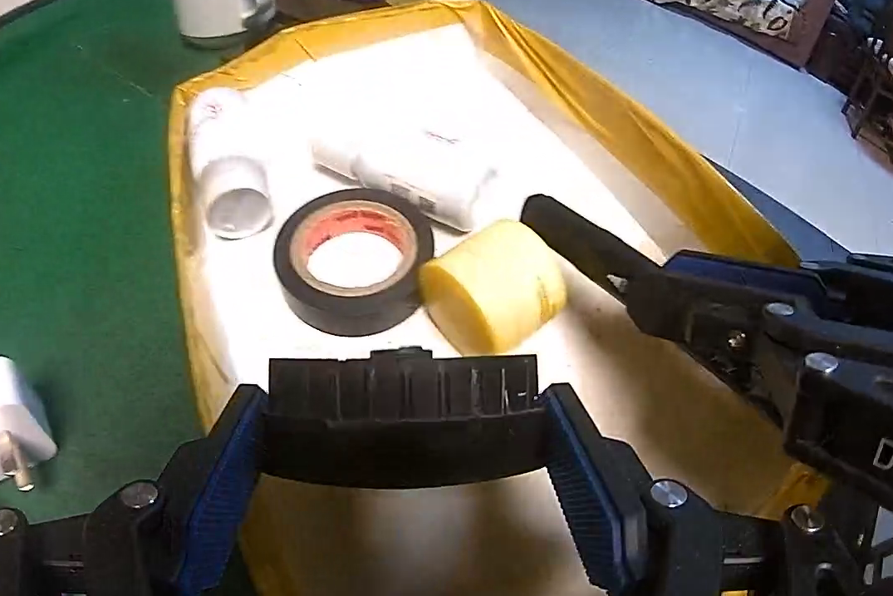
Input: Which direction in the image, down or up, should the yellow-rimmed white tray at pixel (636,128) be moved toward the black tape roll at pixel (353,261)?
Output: down
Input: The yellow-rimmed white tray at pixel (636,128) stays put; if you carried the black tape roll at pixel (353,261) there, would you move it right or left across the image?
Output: right
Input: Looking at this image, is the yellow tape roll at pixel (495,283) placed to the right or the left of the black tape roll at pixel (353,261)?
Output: right
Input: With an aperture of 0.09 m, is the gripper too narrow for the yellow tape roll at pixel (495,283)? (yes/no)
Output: No
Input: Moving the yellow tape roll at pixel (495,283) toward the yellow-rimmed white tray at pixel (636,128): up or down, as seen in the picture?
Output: up
